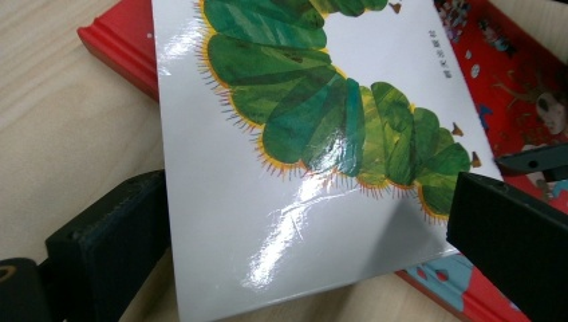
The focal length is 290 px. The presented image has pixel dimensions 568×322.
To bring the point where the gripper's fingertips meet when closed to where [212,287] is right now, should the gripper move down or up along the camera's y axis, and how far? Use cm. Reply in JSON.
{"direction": "down", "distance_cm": 2.3}

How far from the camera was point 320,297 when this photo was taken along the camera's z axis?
0.111 meters

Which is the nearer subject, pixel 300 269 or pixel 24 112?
pixel 300 269

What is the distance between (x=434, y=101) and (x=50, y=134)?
0.137 metres

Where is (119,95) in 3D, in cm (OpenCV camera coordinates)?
(-6.2, -2.5, 10.9)

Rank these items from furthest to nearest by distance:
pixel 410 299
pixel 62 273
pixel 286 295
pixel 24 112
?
pixel 410 299 → pixel 24 112 → pixel 286 295 → pixel 62 273

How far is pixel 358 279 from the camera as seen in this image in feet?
0.262

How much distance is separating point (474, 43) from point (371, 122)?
116 mm

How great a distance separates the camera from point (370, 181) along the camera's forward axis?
88 millimetres

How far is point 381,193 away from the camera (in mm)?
88

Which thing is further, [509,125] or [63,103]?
[509,125]

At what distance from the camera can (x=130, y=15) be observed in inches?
4.24

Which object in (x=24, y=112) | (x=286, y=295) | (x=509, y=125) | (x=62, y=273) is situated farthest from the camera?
(x=509, y=125)

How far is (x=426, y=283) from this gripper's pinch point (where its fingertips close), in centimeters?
6.3

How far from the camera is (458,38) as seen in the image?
0.521ft

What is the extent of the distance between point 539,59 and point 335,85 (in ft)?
0.538

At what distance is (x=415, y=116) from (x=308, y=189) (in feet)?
0.165

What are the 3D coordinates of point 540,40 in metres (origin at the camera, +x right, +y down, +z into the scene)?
(0.179, -0.084, 0.202)

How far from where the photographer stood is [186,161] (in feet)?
0.251

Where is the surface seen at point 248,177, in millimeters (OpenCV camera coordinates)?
(-10, 4, 78)

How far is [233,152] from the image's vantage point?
0.079m

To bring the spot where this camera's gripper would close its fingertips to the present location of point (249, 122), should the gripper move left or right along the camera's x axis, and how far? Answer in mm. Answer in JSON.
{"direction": "left", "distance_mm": 19}

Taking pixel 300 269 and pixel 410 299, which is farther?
pixel 410 299

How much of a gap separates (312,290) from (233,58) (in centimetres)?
6.9

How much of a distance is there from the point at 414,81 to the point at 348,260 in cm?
7.0

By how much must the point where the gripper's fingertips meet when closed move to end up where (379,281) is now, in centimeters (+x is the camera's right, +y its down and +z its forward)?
(3.0, 4.2, 0.7)

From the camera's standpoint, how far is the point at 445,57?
0.120 m
